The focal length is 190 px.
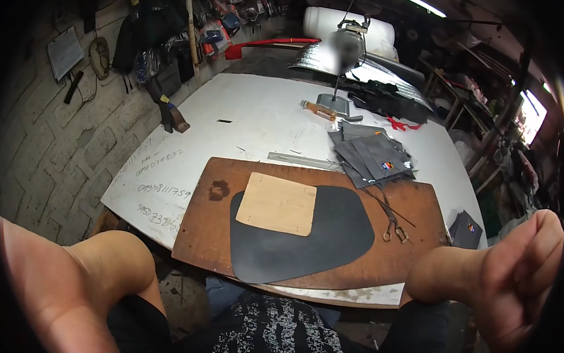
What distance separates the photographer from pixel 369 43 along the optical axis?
1738 millimetres

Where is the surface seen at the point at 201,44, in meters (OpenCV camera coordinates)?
(-0.694, -1.130, 1.218)

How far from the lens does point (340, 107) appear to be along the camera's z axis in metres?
0.947

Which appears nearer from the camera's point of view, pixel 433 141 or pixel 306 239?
pixel 306 239

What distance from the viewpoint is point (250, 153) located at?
2.372ft

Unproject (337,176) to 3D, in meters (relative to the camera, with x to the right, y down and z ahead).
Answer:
(0.191, 0.001, 0.638)

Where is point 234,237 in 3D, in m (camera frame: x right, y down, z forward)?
(-0.133, 0.171, 0.495)

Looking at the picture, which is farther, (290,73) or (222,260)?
(290,73)

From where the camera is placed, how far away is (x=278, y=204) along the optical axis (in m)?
0.562

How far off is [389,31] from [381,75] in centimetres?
95.3

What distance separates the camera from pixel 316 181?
0.623 metres

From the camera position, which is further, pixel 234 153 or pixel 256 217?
pixel 234 153

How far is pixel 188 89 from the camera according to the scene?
169.6 cm

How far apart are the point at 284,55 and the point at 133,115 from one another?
4.689 ft

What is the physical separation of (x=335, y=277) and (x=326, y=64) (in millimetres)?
1429

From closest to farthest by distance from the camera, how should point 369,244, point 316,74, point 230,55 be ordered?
point 369,244
point 316,74
point 230,55

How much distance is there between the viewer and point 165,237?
1.605 ft

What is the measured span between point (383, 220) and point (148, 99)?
1733mm

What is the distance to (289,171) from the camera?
0.653 meters

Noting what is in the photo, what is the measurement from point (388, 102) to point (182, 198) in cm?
114.5

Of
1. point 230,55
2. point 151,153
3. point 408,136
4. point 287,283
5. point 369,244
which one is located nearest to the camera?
point 287,283

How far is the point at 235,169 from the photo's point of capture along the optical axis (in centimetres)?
64.7

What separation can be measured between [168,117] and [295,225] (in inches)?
29.71
